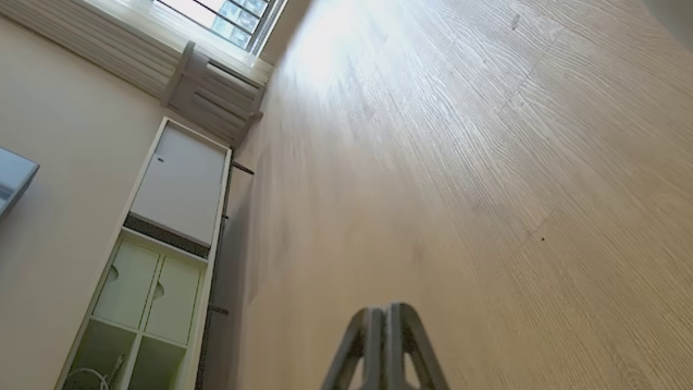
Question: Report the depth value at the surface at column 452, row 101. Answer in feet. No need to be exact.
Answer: About 4 feet

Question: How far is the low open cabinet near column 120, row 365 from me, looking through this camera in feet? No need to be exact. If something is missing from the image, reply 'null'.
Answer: About 5 feet

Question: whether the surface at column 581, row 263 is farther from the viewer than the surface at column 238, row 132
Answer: Nope

